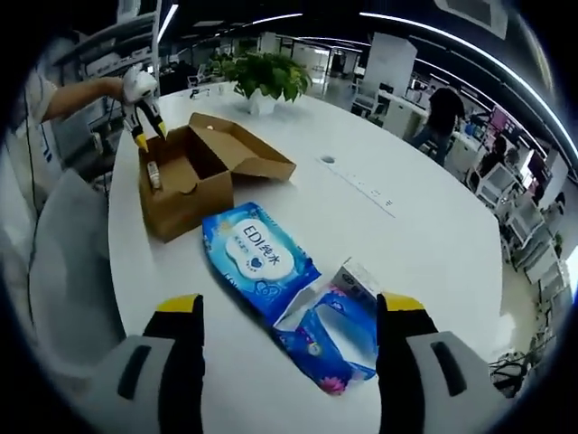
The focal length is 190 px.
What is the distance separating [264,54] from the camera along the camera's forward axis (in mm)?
543

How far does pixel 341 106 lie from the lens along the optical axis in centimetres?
377.6

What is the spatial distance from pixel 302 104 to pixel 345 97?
4132mm

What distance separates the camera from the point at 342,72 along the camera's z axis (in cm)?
464.4

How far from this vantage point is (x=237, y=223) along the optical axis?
29.0 cm

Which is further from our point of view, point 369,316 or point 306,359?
point 369,316

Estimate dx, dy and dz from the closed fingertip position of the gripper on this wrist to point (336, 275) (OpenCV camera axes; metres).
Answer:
(0.054, 0.031, 0.124)

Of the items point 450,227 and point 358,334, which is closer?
point 358,334

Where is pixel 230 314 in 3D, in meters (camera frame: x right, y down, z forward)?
(-0.081, 0.139, 0.227)

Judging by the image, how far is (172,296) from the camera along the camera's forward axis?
8.94 inches

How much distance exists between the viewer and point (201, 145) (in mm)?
379

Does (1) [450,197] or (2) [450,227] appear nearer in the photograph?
(2) [450,227]

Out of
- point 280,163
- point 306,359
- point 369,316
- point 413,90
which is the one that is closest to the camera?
point 306,359

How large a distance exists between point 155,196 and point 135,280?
20.4 cm

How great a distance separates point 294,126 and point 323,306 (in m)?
0.663

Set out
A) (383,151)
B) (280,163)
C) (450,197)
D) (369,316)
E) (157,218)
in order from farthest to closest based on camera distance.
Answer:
(383,151), (450,197), (280,163), (157,218), (369,316)

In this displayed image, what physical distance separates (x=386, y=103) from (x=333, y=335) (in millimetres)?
3396

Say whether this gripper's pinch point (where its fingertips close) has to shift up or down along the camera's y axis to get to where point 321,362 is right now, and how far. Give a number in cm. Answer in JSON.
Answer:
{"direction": "down", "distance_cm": 10.8}

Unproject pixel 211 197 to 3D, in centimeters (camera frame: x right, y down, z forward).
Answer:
(-13.2, -2.7, 30.3)

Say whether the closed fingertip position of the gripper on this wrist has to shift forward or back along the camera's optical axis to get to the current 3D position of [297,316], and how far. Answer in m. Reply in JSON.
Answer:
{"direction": "forward", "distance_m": 0.076}

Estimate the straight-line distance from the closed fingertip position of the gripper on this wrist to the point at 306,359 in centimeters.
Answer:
12.1

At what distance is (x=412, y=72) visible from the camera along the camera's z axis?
139.61 inches

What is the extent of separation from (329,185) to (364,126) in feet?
1.948

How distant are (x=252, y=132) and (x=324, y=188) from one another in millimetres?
356

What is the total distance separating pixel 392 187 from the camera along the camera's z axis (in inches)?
18.90

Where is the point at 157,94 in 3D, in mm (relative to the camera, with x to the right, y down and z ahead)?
(-1488, -1341, 1435)

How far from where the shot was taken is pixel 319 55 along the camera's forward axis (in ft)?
14.700
